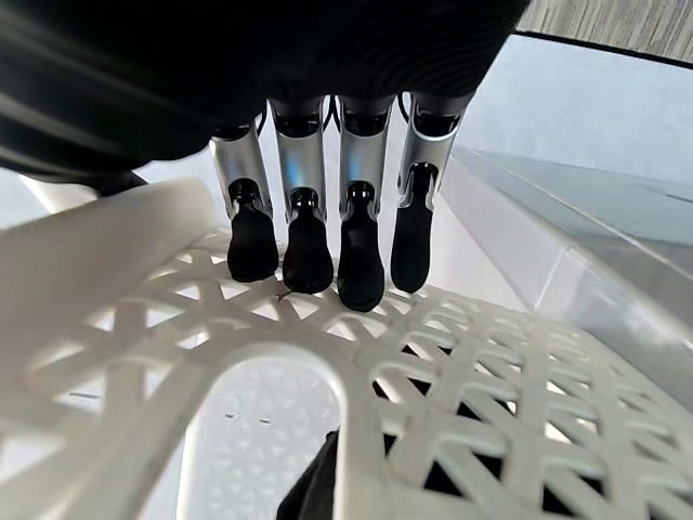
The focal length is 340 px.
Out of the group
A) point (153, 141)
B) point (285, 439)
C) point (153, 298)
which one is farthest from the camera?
point (285, 439)

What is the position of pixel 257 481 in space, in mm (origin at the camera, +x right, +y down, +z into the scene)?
(-51, 142, 238)

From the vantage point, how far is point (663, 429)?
0.252ft

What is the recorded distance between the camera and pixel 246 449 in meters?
0.242

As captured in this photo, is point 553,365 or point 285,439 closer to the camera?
point 553,365

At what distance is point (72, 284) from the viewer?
0.080m

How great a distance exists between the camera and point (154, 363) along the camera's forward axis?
64mm

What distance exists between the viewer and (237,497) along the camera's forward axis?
0.789 ft

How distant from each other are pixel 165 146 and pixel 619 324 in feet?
0.547

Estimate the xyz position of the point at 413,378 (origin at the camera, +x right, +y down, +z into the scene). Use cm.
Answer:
(1.8, 2.3, 7.6)

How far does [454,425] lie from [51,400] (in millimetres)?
68

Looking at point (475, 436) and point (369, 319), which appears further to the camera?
point (369, 319)

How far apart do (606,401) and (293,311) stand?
79 millimetres

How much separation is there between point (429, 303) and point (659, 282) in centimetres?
10.1

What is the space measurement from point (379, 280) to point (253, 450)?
0.188m

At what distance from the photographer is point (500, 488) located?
53 millimetres

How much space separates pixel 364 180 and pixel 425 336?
0.195ft

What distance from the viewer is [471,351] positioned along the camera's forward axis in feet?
0.320

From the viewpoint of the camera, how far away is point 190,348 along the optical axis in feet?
0.238

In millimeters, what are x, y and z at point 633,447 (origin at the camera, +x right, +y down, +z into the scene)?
(61, 35, 69)

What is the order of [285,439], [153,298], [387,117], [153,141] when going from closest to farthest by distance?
1. [153,141]
2. [153,298]
3. [387,117]
4. [285,439]

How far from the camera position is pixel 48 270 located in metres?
0.076

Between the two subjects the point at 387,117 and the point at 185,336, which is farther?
the point at 387,117
